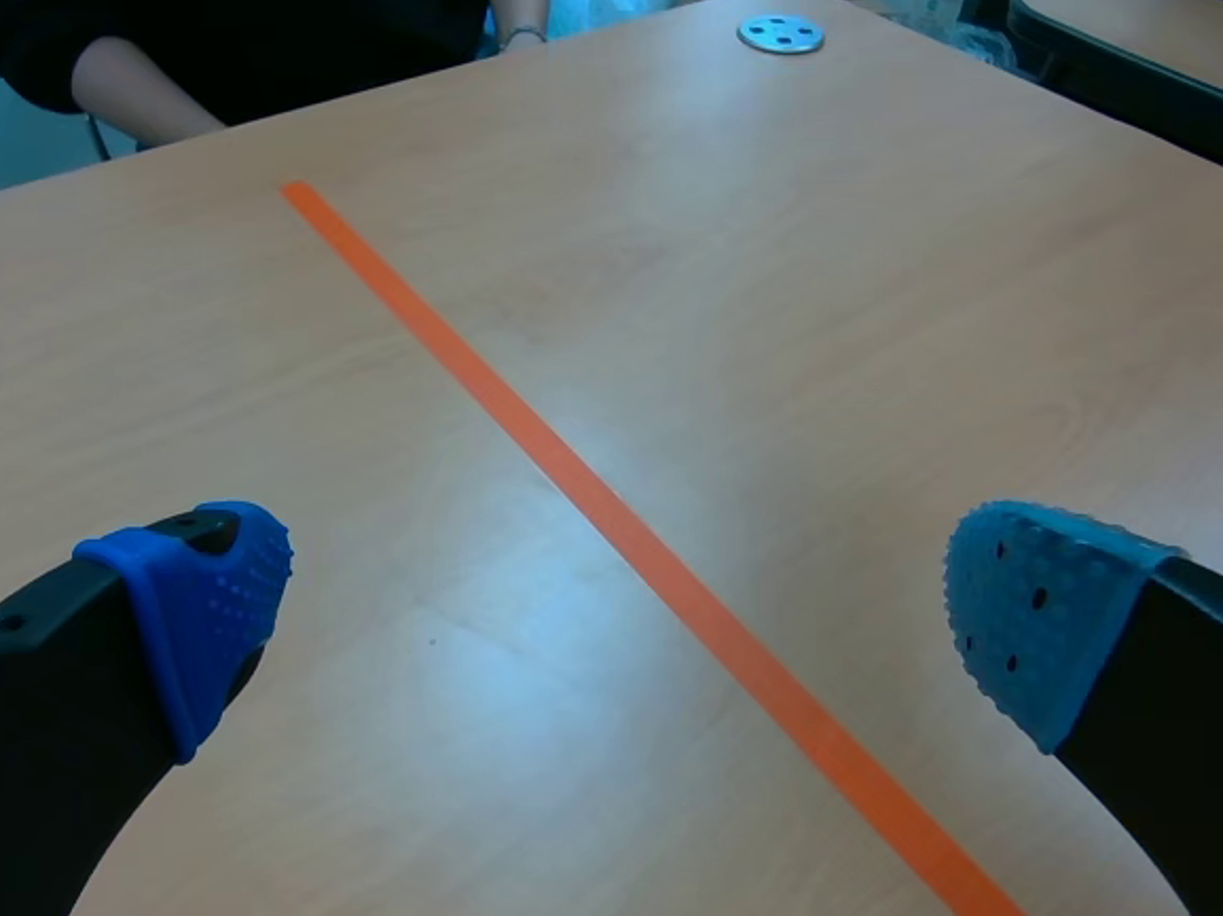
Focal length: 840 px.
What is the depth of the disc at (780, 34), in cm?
76.3
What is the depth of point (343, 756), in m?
0.311
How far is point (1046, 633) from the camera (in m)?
0.090
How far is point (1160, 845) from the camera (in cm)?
8.1
